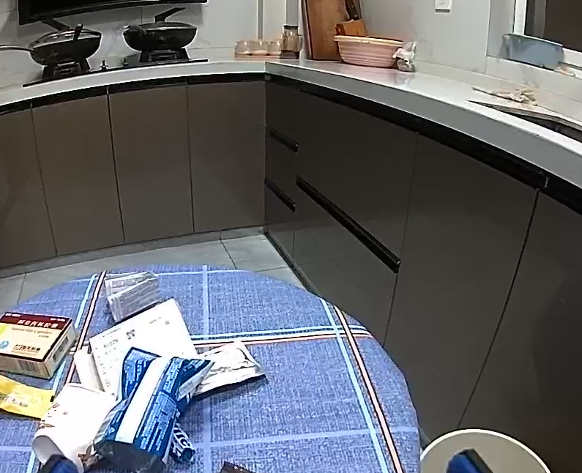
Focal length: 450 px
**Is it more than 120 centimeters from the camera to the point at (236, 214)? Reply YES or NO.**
YES.

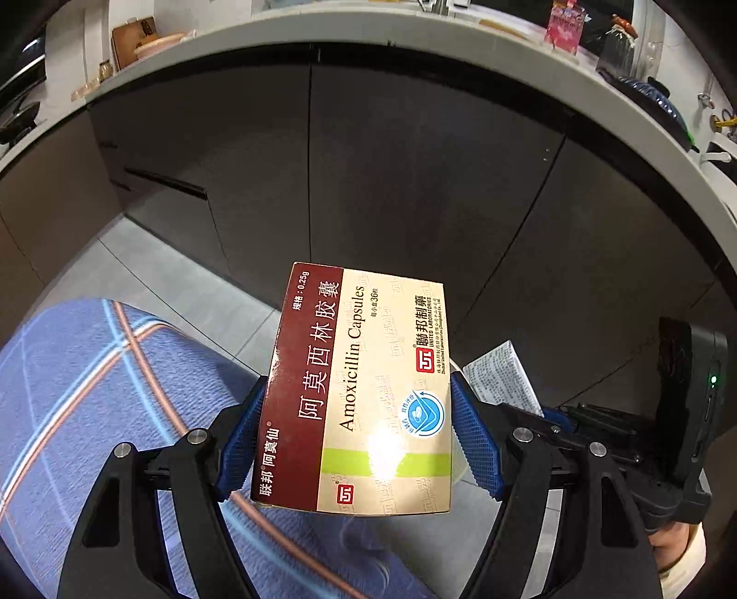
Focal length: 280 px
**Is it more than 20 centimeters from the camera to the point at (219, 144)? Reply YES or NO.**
YES.

